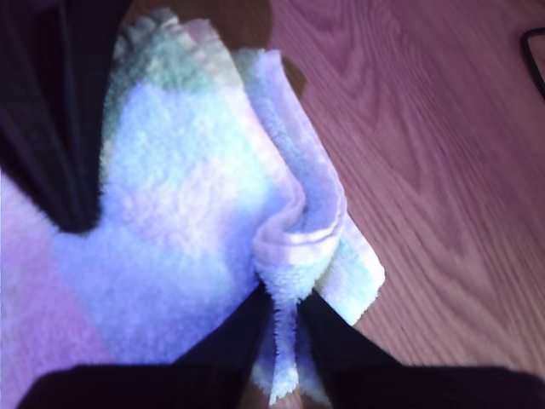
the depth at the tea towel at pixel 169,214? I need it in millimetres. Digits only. 128
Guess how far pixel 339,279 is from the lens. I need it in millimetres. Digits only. 143
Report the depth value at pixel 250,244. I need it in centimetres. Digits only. 12.7
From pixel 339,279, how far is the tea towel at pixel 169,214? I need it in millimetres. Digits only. 65
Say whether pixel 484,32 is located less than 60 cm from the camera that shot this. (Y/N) Y
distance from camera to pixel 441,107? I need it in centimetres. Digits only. 21.9
